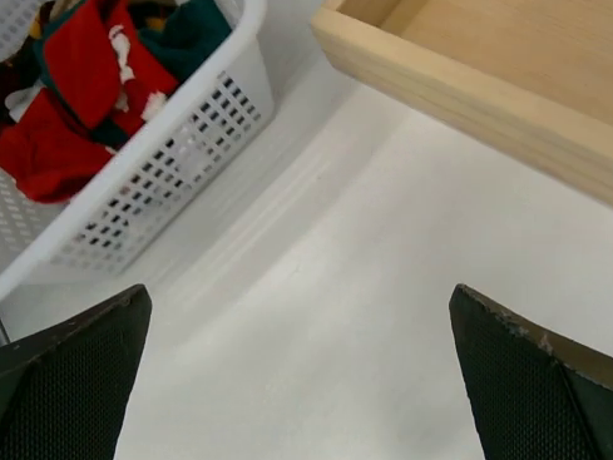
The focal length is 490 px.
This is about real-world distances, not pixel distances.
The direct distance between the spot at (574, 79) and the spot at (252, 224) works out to 8.9 inches.
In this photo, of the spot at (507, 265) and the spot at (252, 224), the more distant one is the spot at (252, 224).
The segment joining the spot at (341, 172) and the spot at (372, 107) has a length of 2.1 inches.
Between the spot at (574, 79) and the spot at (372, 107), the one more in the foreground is the spot at (574, 79).
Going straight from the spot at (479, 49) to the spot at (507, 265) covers 5.8 inches.
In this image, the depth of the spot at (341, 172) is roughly 13.3 inches.
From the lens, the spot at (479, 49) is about 12.8 inches away.
